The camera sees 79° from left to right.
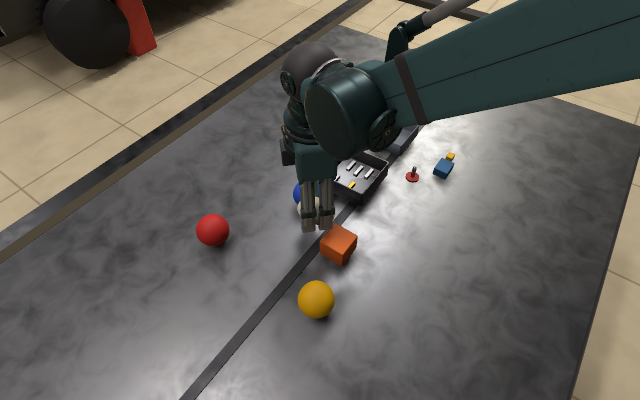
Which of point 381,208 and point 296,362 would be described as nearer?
point 296,362

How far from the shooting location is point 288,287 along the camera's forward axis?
74.3 centimetres

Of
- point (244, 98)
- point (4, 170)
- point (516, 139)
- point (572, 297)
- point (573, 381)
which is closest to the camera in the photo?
point (573, 381)

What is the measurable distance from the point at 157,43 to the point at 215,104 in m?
0.969

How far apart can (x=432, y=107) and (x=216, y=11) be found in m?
3.245

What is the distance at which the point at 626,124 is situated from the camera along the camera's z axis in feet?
3.440

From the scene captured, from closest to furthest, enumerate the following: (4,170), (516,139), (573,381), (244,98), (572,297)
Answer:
(573,381)
(572,297)
(516,139)
(244,98)
(4,170)

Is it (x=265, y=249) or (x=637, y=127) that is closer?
(x=265, y=249)

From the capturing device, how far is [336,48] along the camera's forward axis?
1.301 meters

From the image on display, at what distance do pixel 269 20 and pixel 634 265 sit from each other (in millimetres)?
2791

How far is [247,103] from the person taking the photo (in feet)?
3.648

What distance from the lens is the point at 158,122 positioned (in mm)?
2271

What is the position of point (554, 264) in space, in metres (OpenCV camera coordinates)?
(0.467, 0.128, 0.777)

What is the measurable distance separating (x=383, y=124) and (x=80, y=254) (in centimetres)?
68.7

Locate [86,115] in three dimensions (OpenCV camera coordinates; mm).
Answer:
(-1385, -501, 2314)

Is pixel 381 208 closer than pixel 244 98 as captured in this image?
Yes

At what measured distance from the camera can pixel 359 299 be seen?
731mm

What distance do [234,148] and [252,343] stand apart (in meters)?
0.504

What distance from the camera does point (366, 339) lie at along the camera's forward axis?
0.683 meters

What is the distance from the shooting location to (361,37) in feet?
4.416

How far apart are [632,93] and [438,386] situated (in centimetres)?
269.7

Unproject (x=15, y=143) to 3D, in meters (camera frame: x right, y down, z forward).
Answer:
(-1.685, -0.313, 2.160)

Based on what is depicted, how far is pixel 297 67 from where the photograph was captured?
0.507m
